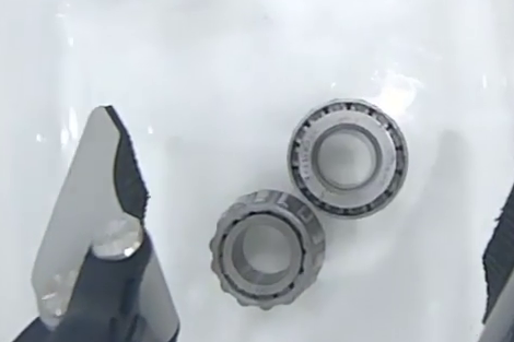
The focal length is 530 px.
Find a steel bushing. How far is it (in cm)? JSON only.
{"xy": [268, 243], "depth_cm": 17.2}
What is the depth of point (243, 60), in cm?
18.8
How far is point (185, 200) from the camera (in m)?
0.19
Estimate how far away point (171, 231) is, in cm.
18.6
